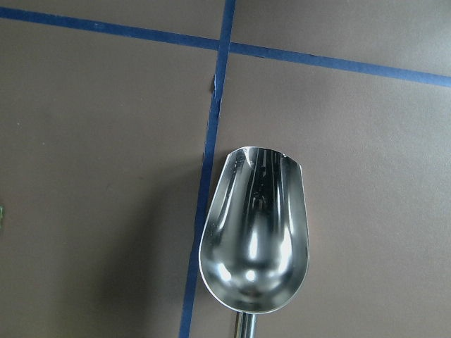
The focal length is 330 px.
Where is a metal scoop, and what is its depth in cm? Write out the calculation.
Pixel: (255, 240)
Opposite edges: (200, 242), (308, 242)
Apparent span = 308 - 200 = 108 px
Physical span ≈ 10.0 cm
Distance = focal length * physical span / apparent span = 330 * 10.0 / 108 = 30.6 cm
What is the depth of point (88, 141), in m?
0.311
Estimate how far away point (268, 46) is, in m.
0.316
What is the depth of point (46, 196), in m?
0.311
